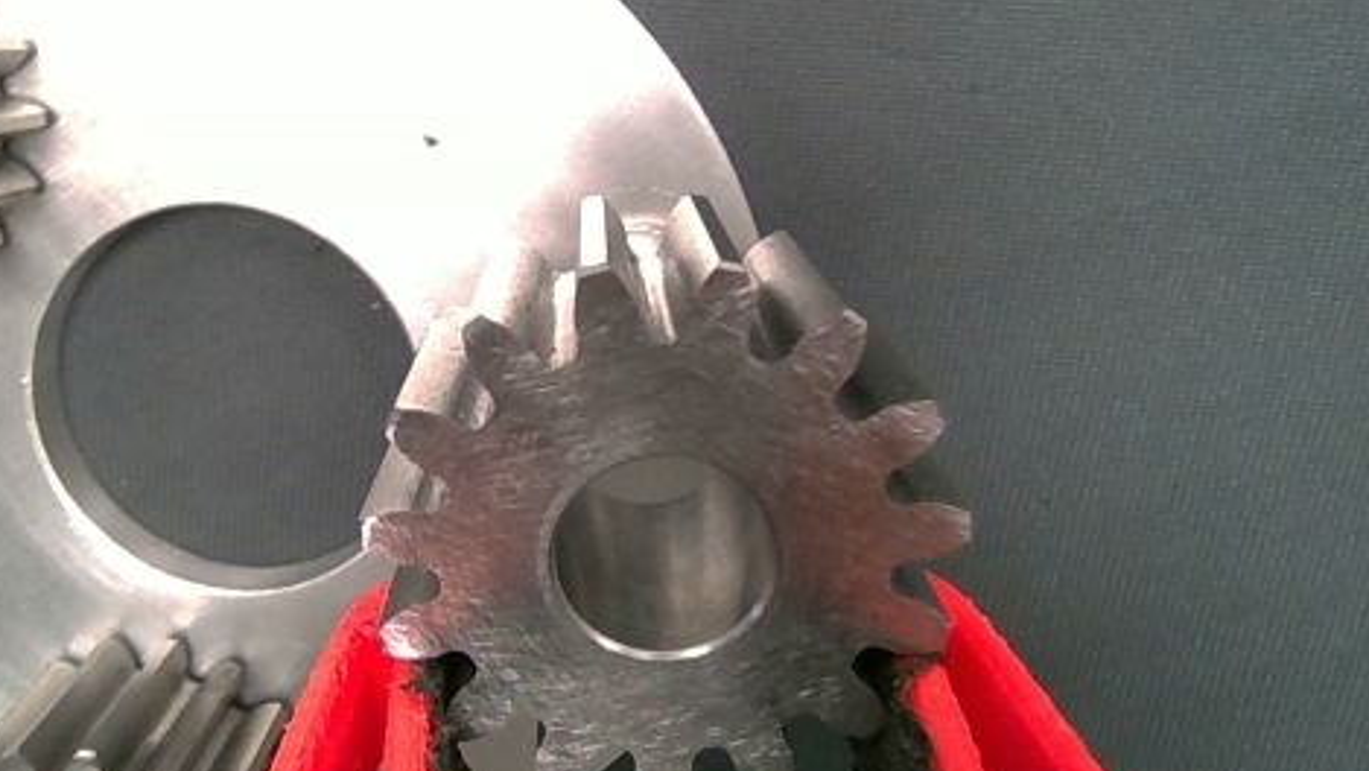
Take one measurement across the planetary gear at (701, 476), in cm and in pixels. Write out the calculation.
Physical span: about 3.8 cm
Edge pixels: (468, 719), (855, 317)
Apparent span = sqrt((855 - 468)^2 + (719 - 317)^2) = 558 px
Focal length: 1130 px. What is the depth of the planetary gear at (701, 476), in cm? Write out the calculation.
Distance from the camera = focal length * physical span / apparent span = 1130 * 3.8 / 558 = 7.7 cm
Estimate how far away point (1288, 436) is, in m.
0.14
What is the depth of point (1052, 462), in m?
0.14
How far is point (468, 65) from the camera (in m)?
0.13
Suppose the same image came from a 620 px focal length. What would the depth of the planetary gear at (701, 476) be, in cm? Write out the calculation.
Distance from the camera = focal length * physical span / apparent span = 620 * 3.8 / 558 = 4.2 cm
